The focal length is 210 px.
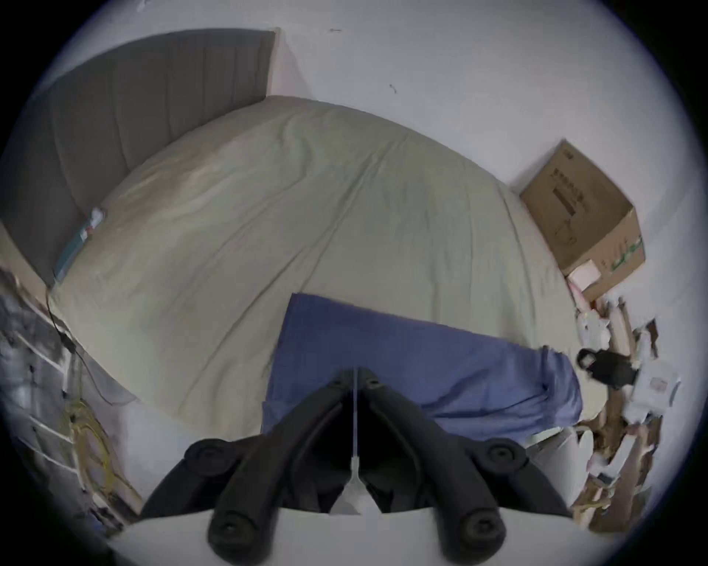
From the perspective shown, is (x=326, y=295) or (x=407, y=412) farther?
(x=326, y=295)

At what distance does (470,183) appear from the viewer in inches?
22.74

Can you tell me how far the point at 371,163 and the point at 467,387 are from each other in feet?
1.598

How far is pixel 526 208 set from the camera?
0.720m

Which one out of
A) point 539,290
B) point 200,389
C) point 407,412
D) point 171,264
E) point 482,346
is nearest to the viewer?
point 407,412

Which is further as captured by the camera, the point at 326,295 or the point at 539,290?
the point at 539,290

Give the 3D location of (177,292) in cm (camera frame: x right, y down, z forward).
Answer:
(-21.6, 1.1, 19.7)

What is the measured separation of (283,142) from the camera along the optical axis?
1.368 feet

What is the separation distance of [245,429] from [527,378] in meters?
0.416

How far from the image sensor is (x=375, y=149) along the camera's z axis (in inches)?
19.64

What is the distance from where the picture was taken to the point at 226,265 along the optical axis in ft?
0.767

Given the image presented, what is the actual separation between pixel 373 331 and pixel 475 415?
0.186m

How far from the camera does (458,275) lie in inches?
12.87

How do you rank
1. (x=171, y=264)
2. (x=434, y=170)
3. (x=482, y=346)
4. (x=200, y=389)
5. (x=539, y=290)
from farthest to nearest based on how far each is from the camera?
(x=434, y=170) > (x=539, y=290) > (x=482, y=346) > (x=171, y=264) > (x=200, y=389)

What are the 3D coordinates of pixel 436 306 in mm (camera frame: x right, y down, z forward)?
(116, 32, 283)

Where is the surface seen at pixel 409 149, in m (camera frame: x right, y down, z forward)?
(0.178, -0.431, 0.570)

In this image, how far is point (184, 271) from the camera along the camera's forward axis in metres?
0.212

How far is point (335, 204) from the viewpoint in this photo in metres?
0.334

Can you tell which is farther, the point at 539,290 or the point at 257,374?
the point at 539,290

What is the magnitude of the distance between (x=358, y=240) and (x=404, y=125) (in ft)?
2.950

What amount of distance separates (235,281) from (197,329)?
0.074 metres

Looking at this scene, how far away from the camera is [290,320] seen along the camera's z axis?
0.730 ft

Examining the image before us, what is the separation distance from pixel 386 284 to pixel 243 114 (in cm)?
76.1
